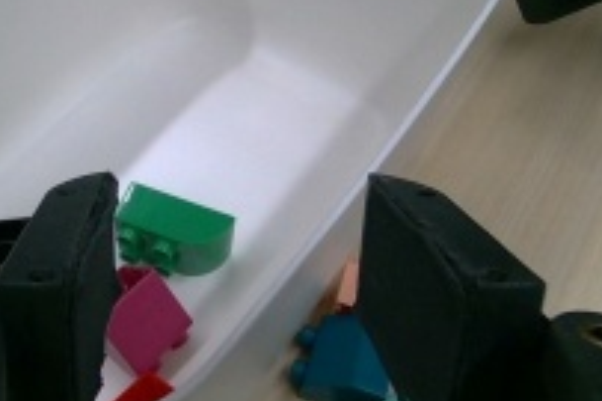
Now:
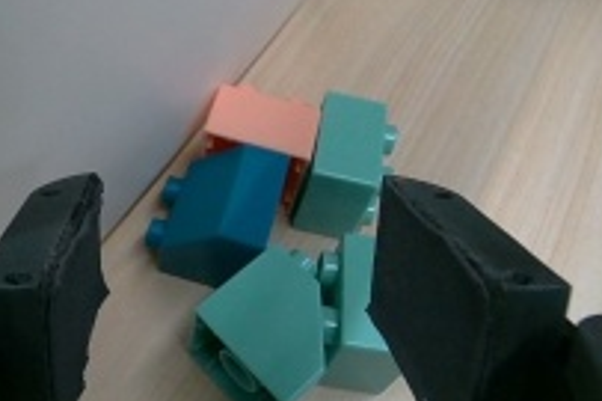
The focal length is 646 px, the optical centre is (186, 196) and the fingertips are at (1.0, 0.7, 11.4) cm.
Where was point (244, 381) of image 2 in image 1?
out of view
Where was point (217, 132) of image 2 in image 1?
[345, 301]
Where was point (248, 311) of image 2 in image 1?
out of view
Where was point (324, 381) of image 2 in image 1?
out of view
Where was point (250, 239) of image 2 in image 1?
[378, 391]
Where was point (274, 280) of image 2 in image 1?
out of view
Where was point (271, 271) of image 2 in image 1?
out of view
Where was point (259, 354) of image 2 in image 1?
out of view
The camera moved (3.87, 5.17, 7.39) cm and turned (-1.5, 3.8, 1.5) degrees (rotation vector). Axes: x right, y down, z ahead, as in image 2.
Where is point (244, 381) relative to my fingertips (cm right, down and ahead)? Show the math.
In image 1: out of view, so can't triangulate
Depth by eye ~ 16.6 cm
Right of the camera = (x - centre x) * depth / focal length = (244 - 186) * 16.6 / 646 = 1.5 cm
Down from the camera = (y - centre y) * depth / focal length = (381 - 196) * 16.6 / 646 = 4.8 cm
Offset = (right, down, depth) - fingertips = (1.5, 4.8, 16.6) - (1.0, 0.7, 11.4) = (0.5, 4.1, 5.2) cm
Between the fingers? no
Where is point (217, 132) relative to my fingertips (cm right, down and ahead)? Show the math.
In image 1: (345, 301)
Lens distortion: small
With the camera's turn undone = (345, 301) rotated by (1.5, -3.8, -1.5) degrees = (302, 279)
Shift in y = 279 - 132 = 147 px
Pixels from centre = 279 - 196 = 83 px
Depth = (focal length * move down - pixels from centre * move ahead) / shift = (646 * 5.17 - 83 * 7.39) / 147 = (3339.82 - 613.37) / 147 = 2726.45 / 147 = 18.5 cm
Right of the camera = (x - centre x) * depth / focal length = (217 - 186) * 18.5 / 646 = 0.9 cm
Down from the camera = (y - centre y) * depth / focal length = (132 - 196) * 18.5 / 646 = -1.8 cm
Offset = (right, down, depth) - fingertips = (0.9, -1.8, 18.5) - (1.0, 0.7, 11.4) = (-0.1, -2.5, 7.1) cm
Between the fingers? no
